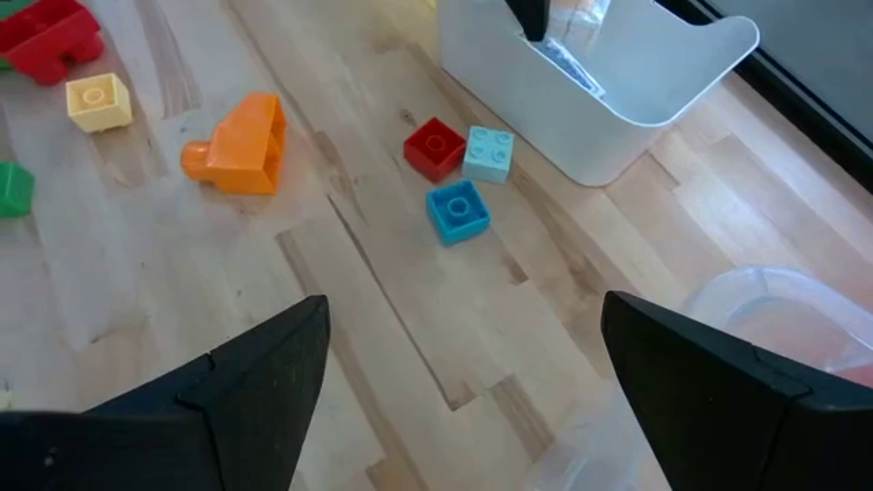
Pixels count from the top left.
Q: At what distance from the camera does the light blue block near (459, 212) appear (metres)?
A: The depth is 0.294 m.
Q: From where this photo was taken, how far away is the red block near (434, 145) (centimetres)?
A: Around 31.3 cm.
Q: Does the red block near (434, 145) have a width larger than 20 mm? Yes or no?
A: Yes
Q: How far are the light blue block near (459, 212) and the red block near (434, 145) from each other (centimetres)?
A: It's about 5.4 cm.
